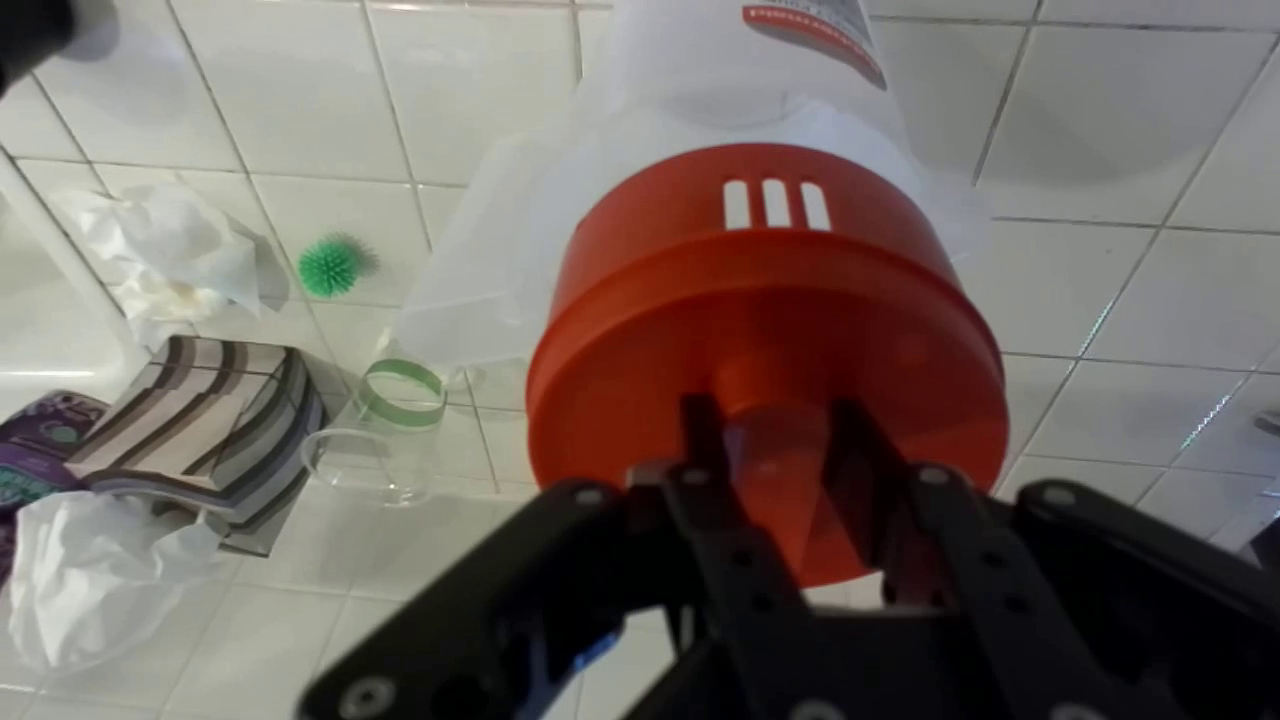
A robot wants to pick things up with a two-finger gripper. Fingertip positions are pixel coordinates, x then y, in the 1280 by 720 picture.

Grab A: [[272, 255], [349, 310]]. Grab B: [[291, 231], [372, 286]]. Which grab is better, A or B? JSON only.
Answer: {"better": "B", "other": "misses"}

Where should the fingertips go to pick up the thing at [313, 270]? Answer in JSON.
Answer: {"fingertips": [[295, 234], [372, 280]]}

